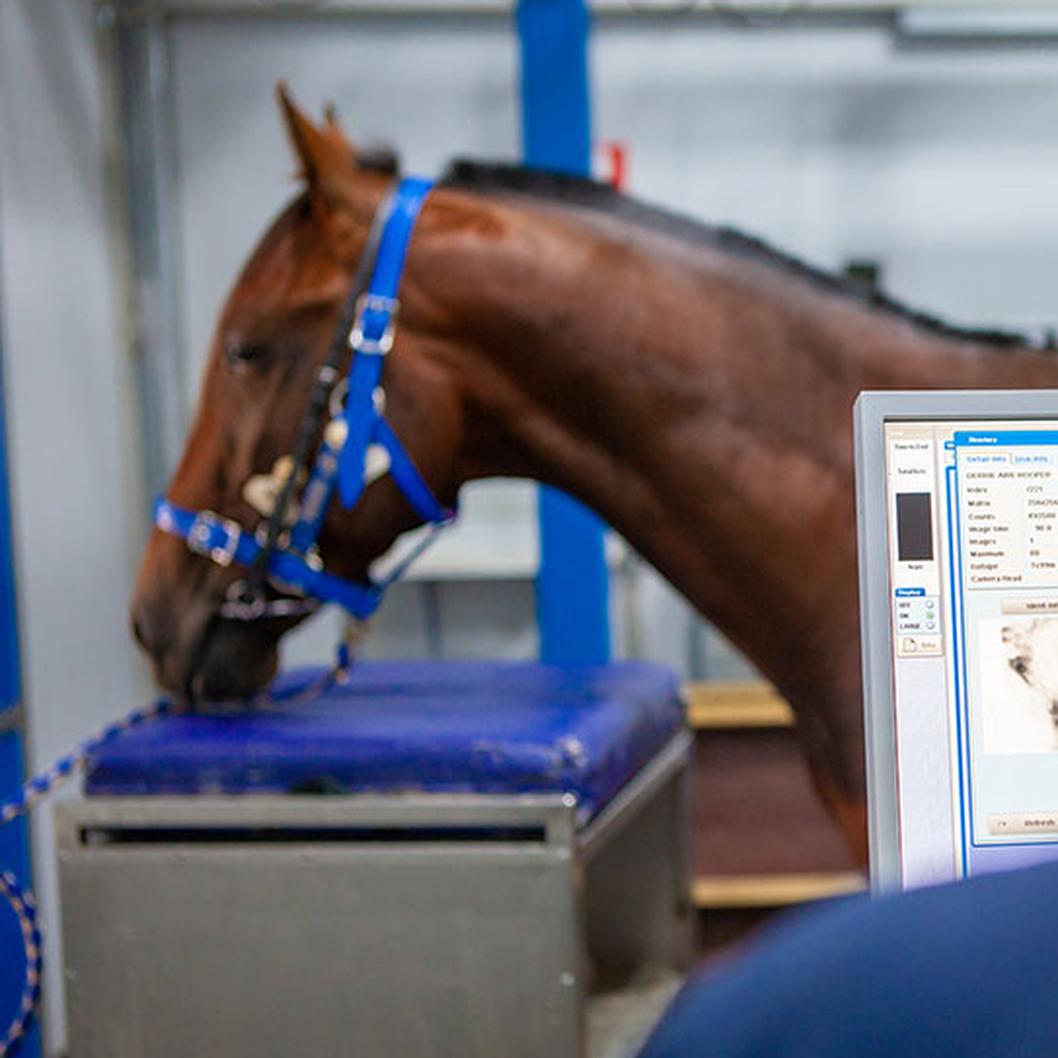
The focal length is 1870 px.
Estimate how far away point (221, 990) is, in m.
1.91
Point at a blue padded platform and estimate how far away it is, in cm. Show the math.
Pixel: (414, 733)
Endpoints: (92, 762), (682, 716)
Size in pixels = sqrt((682 - 92)^2 + (762 - 716)^2) = 592 px
True size ≈ 63.0 cm
Depth = focal length * true size / size in pixels = 1870 * 63.0 / 592 = 199.0 cm
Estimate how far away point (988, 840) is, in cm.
138.0
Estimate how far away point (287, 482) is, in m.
2.14
